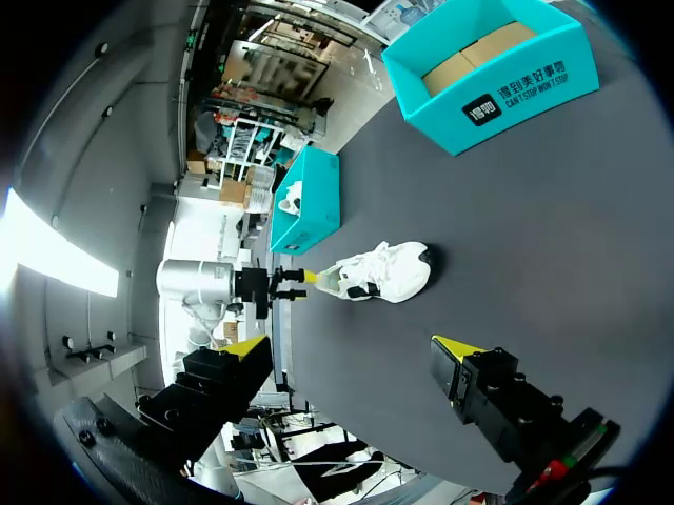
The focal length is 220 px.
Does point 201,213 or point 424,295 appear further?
point 201,213

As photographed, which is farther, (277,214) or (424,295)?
(277,214)

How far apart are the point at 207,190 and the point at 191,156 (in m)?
0.95

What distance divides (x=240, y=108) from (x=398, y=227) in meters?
3.35

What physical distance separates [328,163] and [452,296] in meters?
0.61

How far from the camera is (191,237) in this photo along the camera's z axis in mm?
3879

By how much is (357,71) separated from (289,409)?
452.0cm

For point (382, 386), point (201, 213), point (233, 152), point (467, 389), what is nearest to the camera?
point (467, 389)

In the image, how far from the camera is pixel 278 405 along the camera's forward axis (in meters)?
1.93

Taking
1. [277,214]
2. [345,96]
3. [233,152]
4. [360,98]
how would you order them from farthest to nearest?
[233,152] → [345,96] → [360,98] → [277,214]

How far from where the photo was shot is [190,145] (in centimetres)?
345.1

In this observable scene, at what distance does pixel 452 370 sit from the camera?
0.261 feet

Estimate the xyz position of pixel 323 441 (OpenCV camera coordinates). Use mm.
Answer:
(-368, 2426, 2184)

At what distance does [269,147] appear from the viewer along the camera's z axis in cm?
335.6

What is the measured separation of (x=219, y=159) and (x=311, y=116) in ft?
6.27

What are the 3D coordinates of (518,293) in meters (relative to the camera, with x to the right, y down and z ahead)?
(0.242, 0.049, 0.252)

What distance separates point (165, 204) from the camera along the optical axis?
3.59 m

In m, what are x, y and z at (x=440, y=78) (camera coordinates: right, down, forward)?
(0.219, -0.443, 0.373)

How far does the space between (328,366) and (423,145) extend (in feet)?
2.32

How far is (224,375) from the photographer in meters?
0.06

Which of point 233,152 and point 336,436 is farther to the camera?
point 233,152

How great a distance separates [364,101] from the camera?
7.106 ft

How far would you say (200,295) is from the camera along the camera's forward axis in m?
0.40
